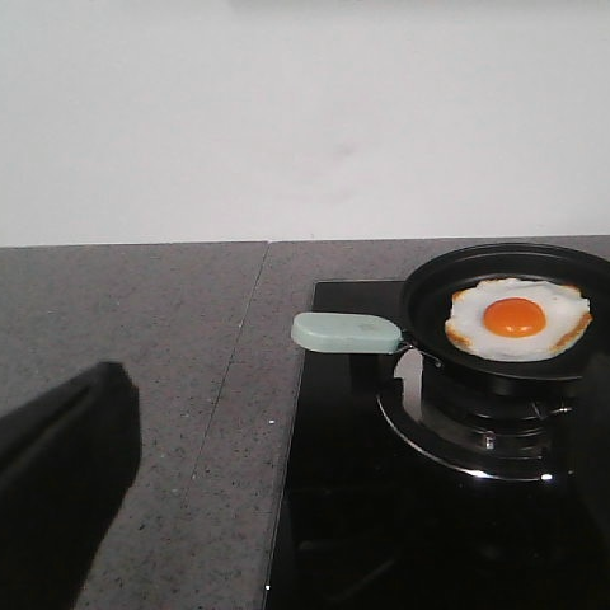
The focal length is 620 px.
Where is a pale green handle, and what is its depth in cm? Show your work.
Pixel: (329, 333)
Opposite edges: (291, 332), (400, 332)
Span in pixels = 400 - 291 = 109 px
Physical span ≈ 6.3 cm
Depth = focal length * physical span / span in pixels = 620 * 6.3 / 109 = 35.8 cm
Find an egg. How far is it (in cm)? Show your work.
Pixel: (510, 318)
Opposite edges: (446, 320), (590, 320)
Span in pixels = 590 - 446 = 144 px
Physical span ≈ 9.3 cm
Depth = focal length * physical span / span in pixels = 620 * 9.3 / 144 = 40.0 cm
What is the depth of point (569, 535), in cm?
35.0
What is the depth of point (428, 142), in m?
0.65
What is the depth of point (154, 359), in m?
0.51
